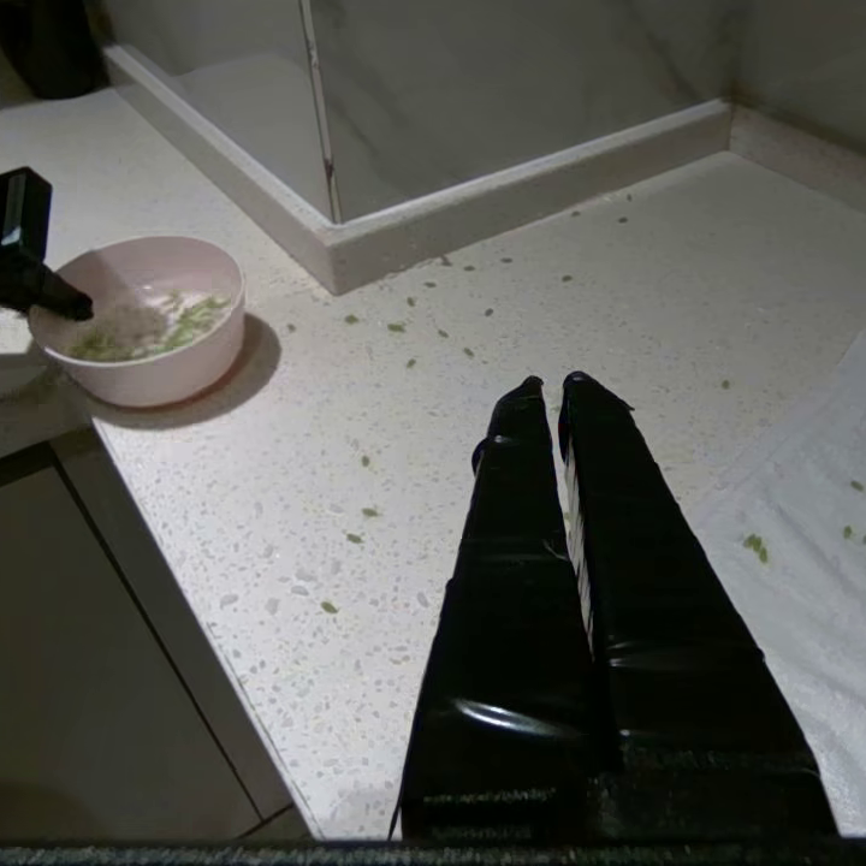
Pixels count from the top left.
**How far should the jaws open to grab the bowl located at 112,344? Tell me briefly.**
12 centimeters wide.

